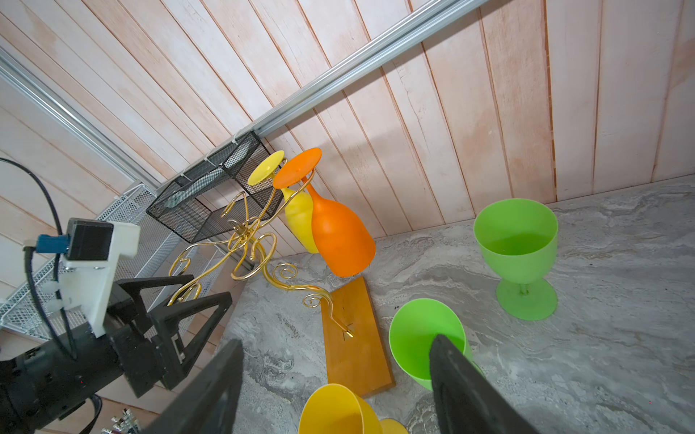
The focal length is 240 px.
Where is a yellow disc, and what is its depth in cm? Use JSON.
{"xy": [269, 165], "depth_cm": 40.6}
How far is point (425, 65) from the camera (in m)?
0.383
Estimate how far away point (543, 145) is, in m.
0.403
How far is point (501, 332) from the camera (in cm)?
37.3
